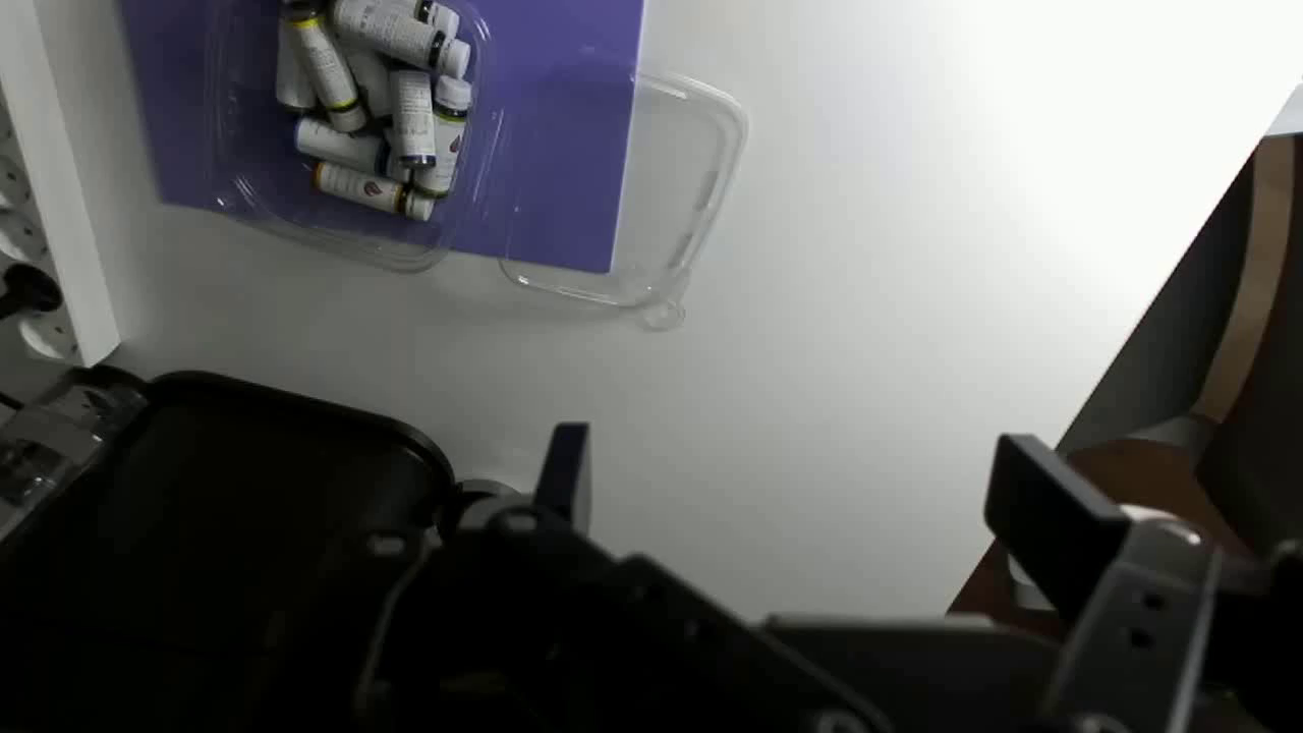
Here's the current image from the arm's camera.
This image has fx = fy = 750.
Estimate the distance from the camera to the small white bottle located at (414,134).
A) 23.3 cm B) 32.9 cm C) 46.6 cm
C

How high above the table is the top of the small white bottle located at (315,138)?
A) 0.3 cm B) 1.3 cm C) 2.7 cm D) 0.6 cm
C

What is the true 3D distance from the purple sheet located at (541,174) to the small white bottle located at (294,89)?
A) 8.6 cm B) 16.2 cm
B

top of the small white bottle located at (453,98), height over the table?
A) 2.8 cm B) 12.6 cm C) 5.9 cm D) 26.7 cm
A

